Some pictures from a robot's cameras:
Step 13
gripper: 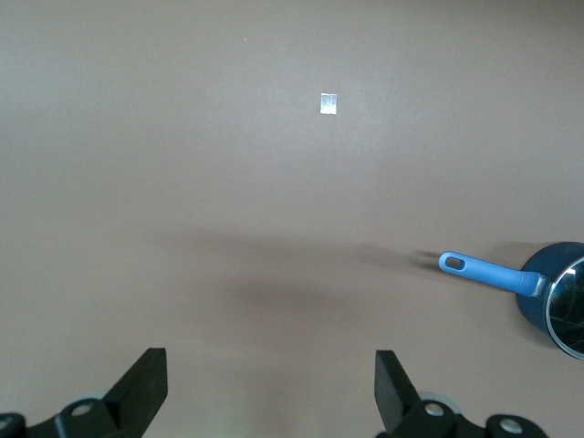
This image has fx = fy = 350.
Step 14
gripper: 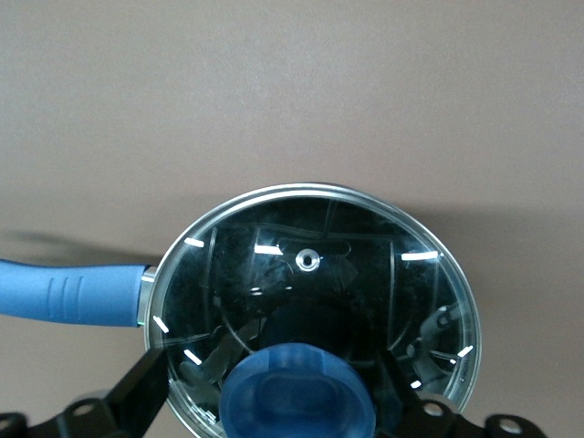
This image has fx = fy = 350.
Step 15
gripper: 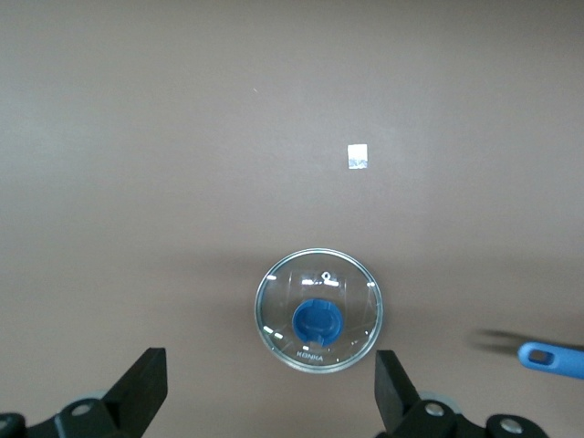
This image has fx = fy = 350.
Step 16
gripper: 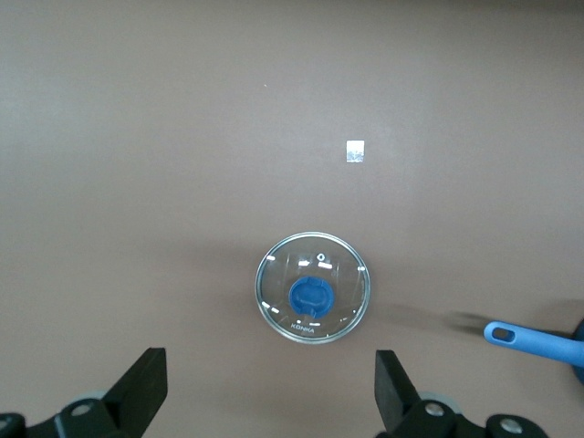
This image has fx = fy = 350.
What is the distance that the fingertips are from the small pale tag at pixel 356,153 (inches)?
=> Estimated at 15.5 inches.
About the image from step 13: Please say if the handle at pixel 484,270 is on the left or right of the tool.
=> I'd say right.
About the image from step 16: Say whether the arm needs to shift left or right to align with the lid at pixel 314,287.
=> Hmm, right.
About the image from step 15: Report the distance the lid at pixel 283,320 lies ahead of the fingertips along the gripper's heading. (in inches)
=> About 12.2 inches.
